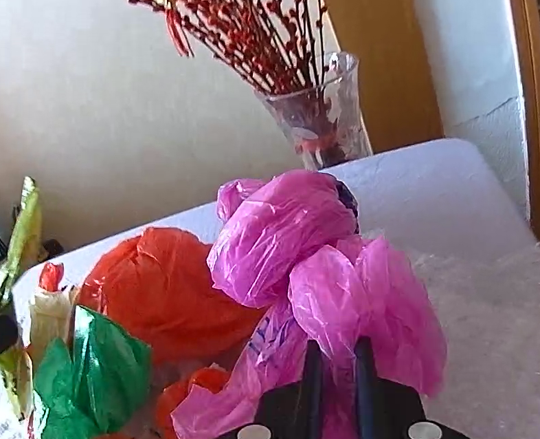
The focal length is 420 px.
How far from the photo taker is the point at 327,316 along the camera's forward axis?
0.386ft

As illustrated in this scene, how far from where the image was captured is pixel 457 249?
0.804 feet

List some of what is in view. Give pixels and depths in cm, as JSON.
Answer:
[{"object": "orange bags", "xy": [154, 294], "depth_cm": 22.6}]

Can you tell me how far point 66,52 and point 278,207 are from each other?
916 mm

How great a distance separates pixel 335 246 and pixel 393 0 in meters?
0.72

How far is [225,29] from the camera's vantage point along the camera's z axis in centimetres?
43.6

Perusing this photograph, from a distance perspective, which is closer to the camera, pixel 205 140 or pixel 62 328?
pixel 62 328

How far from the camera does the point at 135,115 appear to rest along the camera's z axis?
36.49 inches

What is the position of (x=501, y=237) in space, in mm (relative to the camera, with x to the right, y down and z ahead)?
(143, 10, 235)

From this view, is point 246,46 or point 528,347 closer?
point 528,347

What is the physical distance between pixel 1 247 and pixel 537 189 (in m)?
1.57

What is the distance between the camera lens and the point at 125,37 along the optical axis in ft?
2.67

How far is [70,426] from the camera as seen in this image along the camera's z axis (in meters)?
0.17

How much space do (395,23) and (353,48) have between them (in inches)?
3.74

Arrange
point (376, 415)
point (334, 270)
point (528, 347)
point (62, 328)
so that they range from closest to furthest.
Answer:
point (376, 415), point (334, 270), point (528, 347), point (62, 328)

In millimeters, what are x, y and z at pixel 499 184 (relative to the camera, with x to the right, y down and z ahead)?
(164, -28, 274)

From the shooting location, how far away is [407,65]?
768 mm

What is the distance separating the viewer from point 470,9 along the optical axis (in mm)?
694
